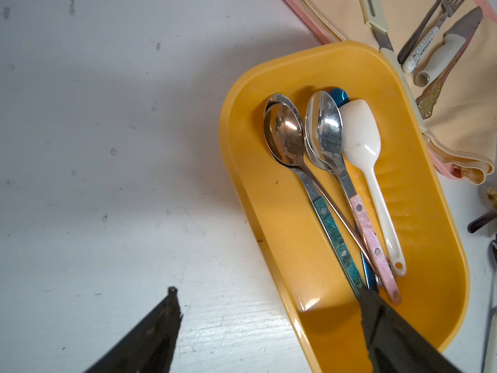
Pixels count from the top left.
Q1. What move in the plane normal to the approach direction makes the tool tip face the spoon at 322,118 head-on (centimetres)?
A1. 4.8 to the right, 5.1 up

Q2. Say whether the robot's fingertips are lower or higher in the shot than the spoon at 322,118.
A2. lower

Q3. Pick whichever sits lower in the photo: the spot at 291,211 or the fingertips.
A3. the fingertips

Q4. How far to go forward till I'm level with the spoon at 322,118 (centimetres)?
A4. 13.0

